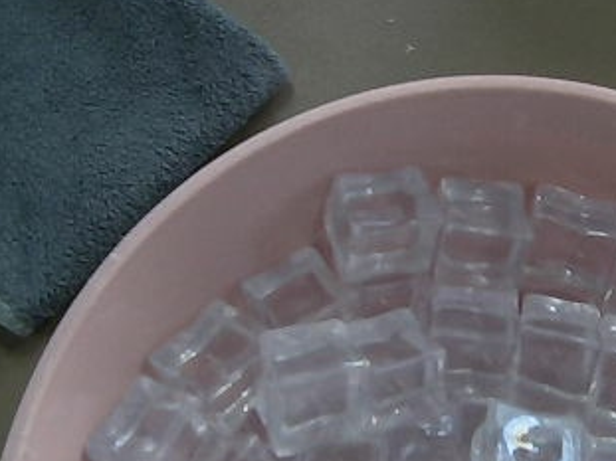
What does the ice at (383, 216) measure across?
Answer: 30 millimeters
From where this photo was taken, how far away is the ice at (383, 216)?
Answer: 231 millimeters
